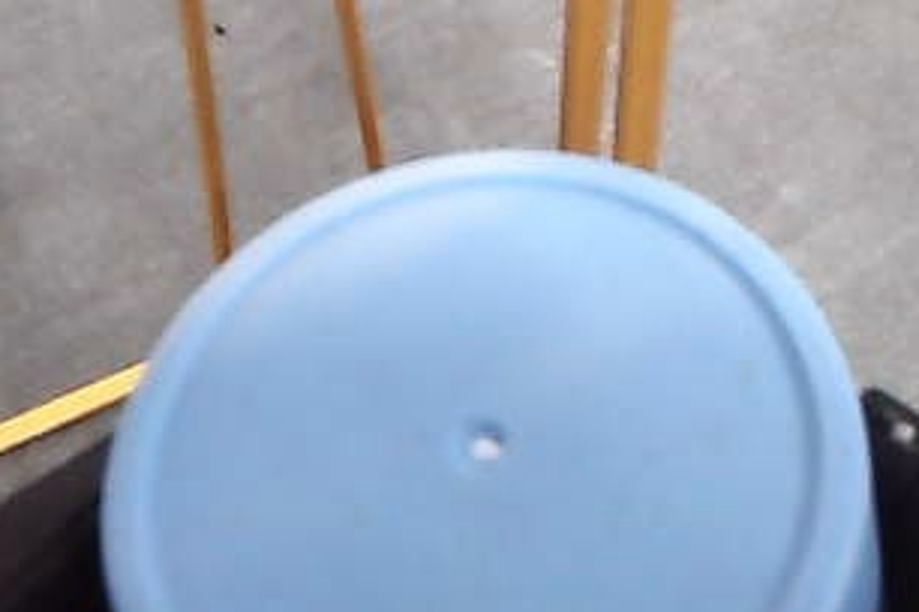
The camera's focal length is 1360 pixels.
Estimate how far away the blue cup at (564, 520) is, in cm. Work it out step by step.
Real size ≈ 5.3 cm
Endpoints: (103, 520), (872, 520)
Size in pixels = 872 - 103 = 769 px
Distance from the camera = focal length · real size / size in pixels = 1360 · 5.3 / 769 = 9.4 cm
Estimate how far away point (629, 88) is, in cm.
15.1
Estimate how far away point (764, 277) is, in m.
0.103
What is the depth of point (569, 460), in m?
0.095
